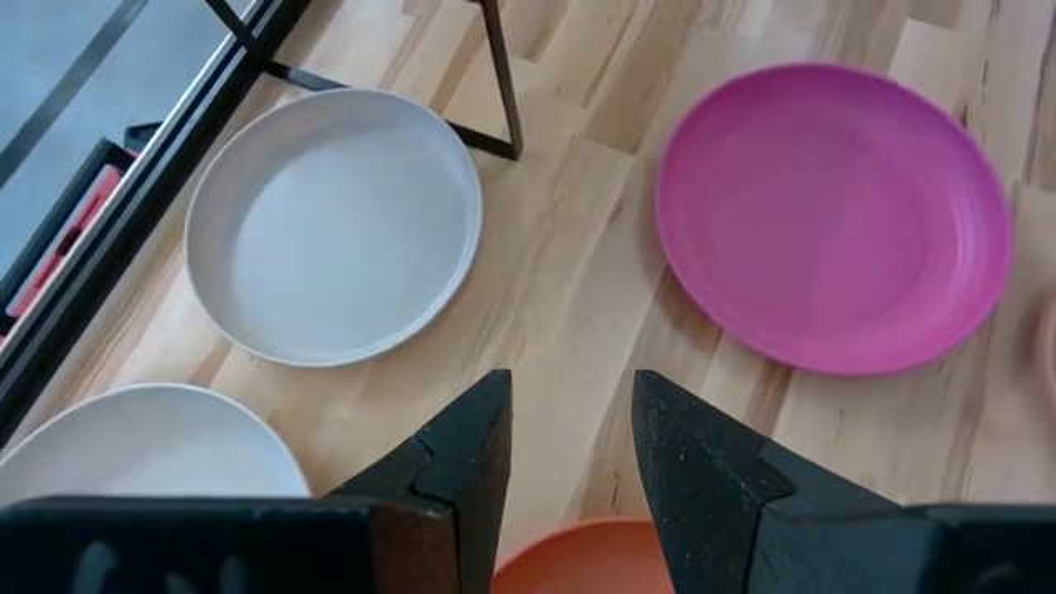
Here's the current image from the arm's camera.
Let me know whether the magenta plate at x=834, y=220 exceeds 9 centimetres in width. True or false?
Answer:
True.
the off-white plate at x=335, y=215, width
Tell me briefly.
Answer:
Maybe 18.7 centimetres.
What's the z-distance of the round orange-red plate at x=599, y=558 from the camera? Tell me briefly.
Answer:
The depth is 27.0 centimetres.
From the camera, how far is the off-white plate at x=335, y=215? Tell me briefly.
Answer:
35.0 centimetres from the camera.
